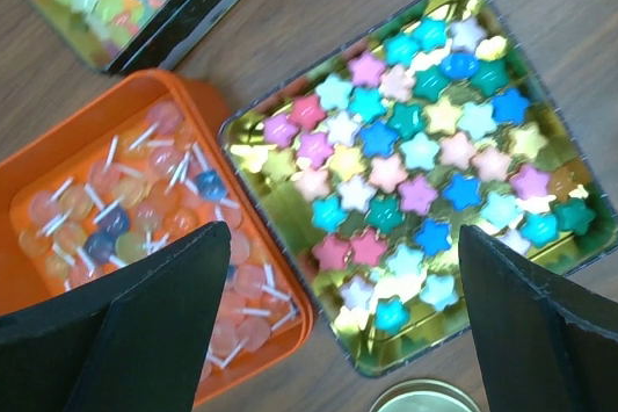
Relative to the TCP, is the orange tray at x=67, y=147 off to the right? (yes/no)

no

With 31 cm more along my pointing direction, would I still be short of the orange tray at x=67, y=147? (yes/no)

no

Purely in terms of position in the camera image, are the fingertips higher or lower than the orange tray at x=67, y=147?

lower

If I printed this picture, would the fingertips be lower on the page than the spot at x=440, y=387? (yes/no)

no

